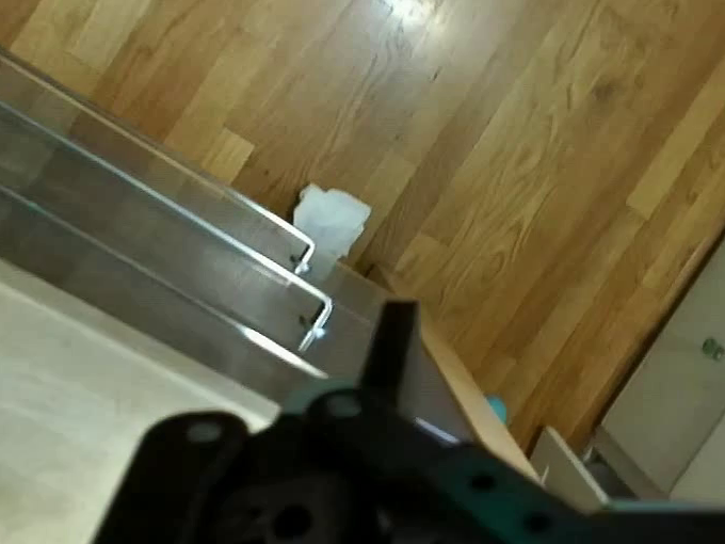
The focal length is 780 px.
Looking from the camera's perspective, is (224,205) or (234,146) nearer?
(224,205)

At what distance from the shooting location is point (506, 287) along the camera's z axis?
4.422 ft

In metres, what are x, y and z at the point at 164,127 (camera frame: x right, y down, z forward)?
(-0.291, -0.218, 1.224)

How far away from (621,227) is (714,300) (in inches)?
8.02

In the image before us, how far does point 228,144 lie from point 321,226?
18.8 centimetres

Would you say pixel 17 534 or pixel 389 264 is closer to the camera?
pixel 17 534

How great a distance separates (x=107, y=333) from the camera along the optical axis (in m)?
0.354

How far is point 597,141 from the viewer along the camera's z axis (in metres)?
1.297

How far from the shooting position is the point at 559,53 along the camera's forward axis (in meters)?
1.256

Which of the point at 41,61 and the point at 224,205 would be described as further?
the point at 41,61

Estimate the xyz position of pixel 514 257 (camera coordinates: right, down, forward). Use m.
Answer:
(0.264, -0.025, 1.336)

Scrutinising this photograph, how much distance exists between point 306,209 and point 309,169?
6.6 centimetres

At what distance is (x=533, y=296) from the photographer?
1.356 metres

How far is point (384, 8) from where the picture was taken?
47.84 inches

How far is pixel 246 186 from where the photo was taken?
4.131 ft

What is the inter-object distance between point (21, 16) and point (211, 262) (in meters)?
0.743

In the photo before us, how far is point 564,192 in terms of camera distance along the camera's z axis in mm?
1315

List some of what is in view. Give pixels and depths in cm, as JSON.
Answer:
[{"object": "hardwood floor", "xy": [451, 127], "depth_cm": 127.1}]
